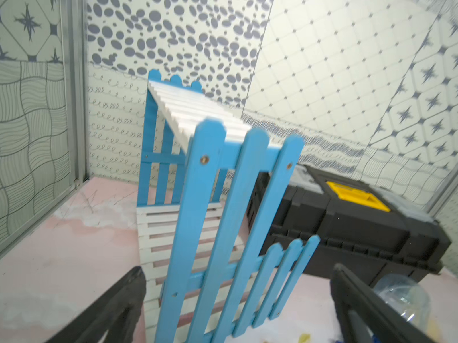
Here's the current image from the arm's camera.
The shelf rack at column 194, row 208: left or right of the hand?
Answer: Left.
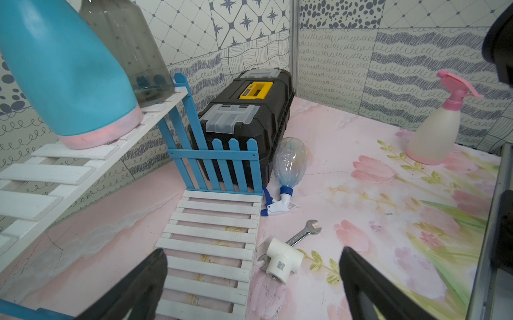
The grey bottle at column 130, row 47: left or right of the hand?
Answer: Left.
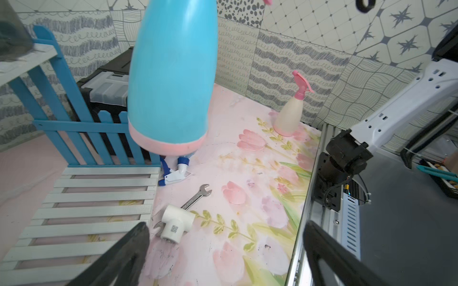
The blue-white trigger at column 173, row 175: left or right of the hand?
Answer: Left.
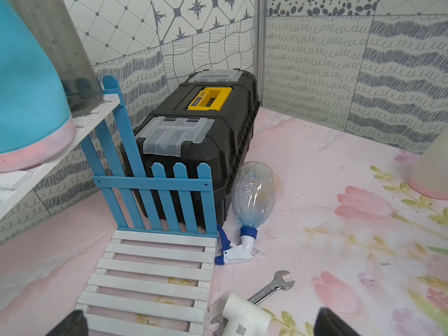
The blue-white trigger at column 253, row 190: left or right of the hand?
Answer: Right.
